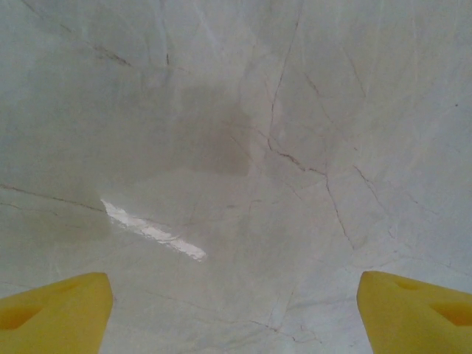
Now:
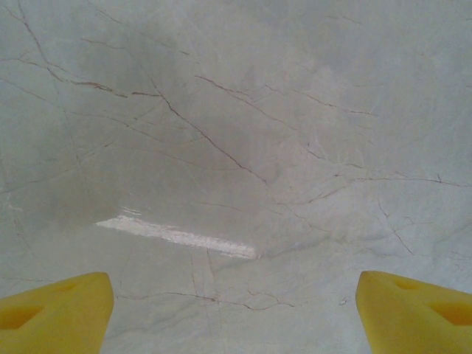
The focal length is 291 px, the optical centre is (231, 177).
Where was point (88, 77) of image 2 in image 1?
[289, 151]
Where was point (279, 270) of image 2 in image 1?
[328, 314]
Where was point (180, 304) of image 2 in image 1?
[252, 330]
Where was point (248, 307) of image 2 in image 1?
[294, 339]
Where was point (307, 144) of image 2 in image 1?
[390, 227]
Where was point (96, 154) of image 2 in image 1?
[263, 208]
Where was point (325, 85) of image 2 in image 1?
[420, 188]
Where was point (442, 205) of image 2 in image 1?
[443, 283]
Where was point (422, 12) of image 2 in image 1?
out of view
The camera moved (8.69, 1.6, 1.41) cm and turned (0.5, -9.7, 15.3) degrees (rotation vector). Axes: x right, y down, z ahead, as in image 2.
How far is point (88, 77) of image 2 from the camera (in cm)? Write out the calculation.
Same point in image 1: (289, 151)
Lens distortion: small
Corrected for the turn = (289, 151) rotated by (-0.5, 9.7, -15.3) degrees = (333, 131)
Shift in x = 333 − 88 = 245 px
Pixels from centre = 333 − 231 = 102 px
Depth = (focal length × move right − pixels from centre × move ahead) / shift = (291 × 8.69 − 102 × 1.41) / 245 = (2528.79 − 143.82) / 245 = 2384.97 / 245 = 9.7 cm
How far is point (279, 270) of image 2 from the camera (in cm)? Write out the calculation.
Same point in image 1: (328, 314)
Lens distortion: small
Corrected for the turn = (328, 314) rotated by (-0.5, 9.7, -15.3) degrees = (424, 289)
Shift in x = 424 − 279 = 145 px
Pixels from centre = 424 − 231 = 193 px
Depth = (focal length × move right − pixels from centre × move ahead) / shift = (291 × 8.69 − 193 × 1.41) / 145 = (2528.79 − 272.13) / 145 = 2256.66 / 145 = 15.6 cm
